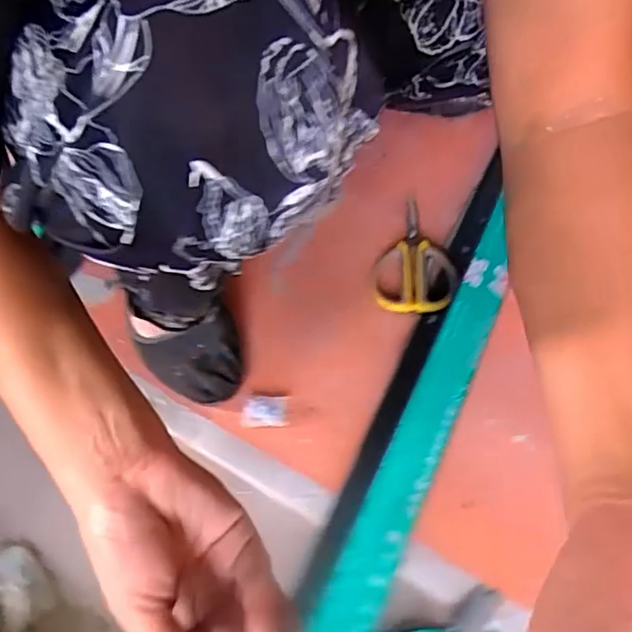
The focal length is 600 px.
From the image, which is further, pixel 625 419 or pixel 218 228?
pixel 625 419

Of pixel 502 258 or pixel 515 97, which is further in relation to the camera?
pixel 502 258

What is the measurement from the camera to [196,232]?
8.72 inches

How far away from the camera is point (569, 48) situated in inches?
11.42

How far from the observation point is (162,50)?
18.3 centimetres

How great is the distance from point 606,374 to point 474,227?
0.453m

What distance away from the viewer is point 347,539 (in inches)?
19.13

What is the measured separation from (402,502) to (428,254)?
0.923 ft

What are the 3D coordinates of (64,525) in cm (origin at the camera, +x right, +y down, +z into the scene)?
(-23.5, 19.5, 55.6)

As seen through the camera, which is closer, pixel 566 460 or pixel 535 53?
pixel 566 460

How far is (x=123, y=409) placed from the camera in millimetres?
322

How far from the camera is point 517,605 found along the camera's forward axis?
0.496 m

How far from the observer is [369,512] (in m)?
0.488

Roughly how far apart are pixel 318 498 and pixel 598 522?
0.336m

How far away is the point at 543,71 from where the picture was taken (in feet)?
0.990

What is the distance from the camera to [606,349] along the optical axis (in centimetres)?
26.7

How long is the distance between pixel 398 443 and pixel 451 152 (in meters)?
0.372

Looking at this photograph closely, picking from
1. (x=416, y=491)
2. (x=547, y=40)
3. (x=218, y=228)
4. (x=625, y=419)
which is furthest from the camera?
(x=416, y=491)

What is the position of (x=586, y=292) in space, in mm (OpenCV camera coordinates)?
(129, -11, 285)

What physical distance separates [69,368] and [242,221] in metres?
0.168

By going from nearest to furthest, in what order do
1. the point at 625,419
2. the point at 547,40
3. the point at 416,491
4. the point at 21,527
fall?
1. the point at 625,419
2. the point at 547,40
3. the point at 416,491
4. the point at 21,527

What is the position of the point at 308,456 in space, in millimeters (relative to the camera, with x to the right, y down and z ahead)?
(-7, 132, 560)

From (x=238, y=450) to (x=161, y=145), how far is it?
0.416m
